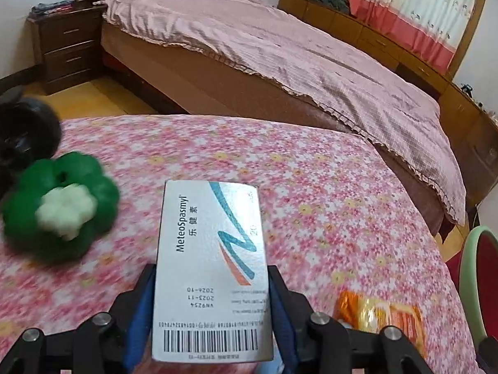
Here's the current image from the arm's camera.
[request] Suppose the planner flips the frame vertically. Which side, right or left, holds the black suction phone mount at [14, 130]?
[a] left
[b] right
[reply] [a]
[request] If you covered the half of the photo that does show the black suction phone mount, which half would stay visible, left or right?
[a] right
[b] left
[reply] [a]
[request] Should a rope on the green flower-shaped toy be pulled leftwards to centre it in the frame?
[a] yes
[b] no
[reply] [b]
